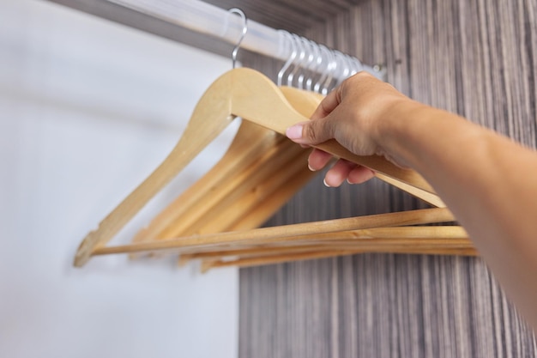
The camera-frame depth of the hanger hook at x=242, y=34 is 83.7 centimetres.
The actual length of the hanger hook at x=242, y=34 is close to 6.0 centimetres.
